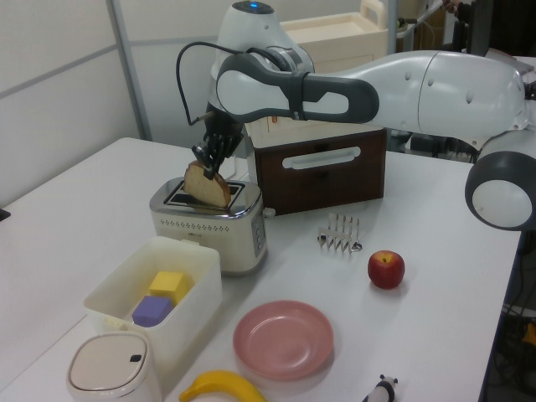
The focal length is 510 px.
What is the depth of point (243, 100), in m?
0.748
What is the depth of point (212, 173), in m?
1.033
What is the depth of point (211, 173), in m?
1.034
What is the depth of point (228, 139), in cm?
99.1
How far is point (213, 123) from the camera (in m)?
0.934
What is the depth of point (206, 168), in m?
1.026
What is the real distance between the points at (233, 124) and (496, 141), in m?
0.459
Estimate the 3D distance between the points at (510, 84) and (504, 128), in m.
0.055
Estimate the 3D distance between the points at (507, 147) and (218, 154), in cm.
53.7
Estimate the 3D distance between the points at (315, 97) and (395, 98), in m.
0.107
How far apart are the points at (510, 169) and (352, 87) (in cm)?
21.9
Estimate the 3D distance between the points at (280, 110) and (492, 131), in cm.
28.1
